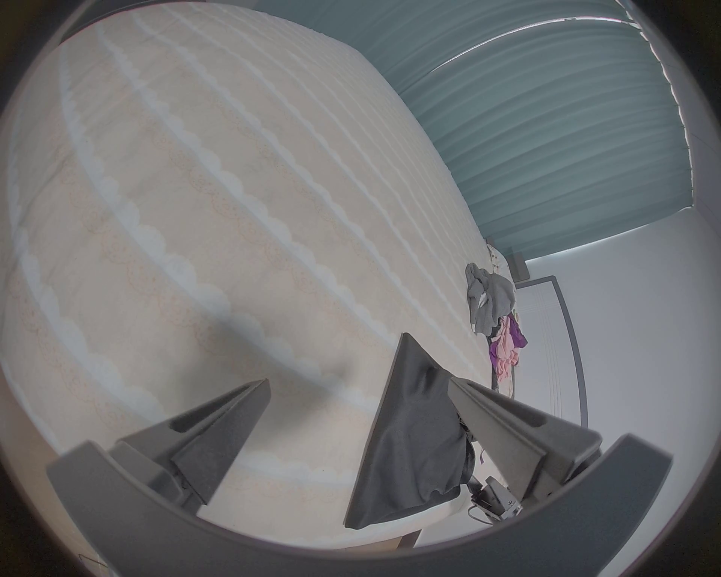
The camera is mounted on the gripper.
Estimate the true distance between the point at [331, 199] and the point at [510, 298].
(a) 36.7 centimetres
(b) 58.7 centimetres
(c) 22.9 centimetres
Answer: b
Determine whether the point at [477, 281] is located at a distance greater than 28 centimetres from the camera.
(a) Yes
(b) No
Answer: a
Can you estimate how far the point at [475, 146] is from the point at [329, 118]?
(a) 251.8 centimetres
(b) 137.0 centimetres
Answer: b
